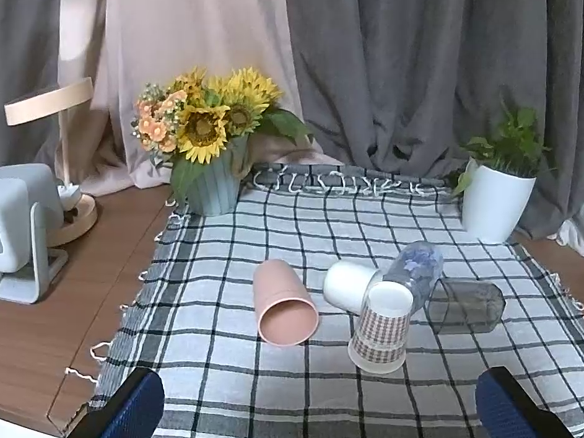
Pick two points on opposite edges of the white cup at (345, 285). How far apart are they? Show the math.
Real span ≈ 6.7 cm
Edges: (336, 307), (357, 260)
Span in the image = √((357 − 336)² + (307 − 260)²) = 51 px
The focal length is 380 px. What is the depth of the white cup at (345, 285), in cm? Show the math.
Depth = focal length × real span ÷ span in the image = 380 × 6.7 ÷ 51 = 49.9 cm
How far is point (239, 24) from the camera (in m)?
0.616
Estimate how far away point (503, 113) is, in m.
0.683
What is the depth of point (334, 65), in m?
0.675
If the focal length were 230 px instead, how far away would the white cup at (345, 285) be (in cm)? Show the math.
Depth = focal length × real span ÷ span in the image = 230 × 6.7 ÷ 51 = 30.2 cm
